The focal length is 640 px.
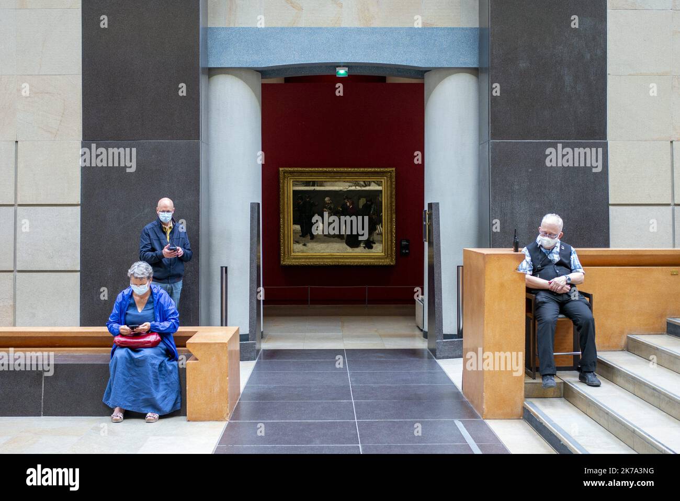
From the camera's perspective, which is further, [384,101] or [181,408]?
[384,101]

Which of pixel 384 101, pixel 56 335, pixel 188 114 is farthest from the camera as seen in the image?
pixel 384 101

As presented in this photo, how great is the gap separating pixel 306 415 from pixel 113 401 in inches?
64.7

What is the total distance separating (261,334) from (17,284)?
3.22m

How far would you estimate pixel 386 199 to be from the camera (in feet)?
39.1

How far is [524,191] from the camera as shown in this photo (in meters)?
8.14

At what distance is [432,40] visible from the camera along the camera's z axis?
330 inches

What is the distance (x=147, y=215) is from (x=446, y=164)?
3943 millimetres

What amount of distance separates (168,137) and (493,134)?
13.4 feet

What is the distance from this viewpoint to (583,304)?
215 inches

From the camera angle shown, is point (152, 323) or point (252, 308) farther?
point (252, 308)

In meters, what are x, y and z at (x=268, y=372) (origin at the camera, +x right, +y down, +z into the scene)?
(-0.80, 1.37, 7.16)

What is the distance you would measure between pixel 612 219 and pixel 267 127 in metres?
6.43

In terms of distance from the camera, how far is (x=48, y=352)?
5820mm

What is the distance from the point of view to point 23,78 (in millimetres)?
8039

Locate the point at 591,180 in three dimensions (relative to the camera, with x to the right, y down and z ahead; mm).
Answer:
(3233, -896, 8172)

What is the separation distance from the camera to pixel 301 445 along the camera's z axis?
15.6 feet

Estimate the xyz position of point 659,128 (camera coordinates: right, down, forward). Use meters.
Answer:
(4.12, -1.58, 8.22)

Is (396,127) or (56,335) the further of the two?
(396,127)

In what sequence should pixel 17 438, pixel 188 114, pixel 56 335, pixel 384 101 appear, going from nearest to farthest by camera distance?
pixel 17 438
pixel 56 335
pixel 188 114
pixel 384 101

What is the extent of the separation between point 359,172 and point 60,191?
551 cm

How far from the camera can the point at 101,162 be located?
26.3 ft

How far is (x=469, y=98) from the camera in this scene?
848 cm
